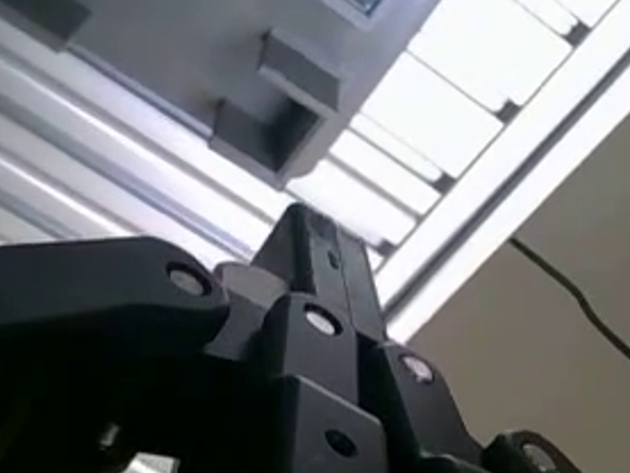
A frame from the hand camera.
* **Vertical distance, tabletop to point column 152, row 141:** 0.000 meters
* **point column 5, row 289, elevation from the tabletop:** 0.274 meters
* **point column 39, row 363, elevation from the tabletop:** 0.277 meters
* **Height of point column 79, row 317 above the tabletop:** 0.273 meters
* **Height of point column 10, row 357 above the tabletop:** 0.279 meters
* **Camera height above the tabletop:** 0.349 meters
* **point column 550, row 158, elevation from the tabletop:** 0.000 meters
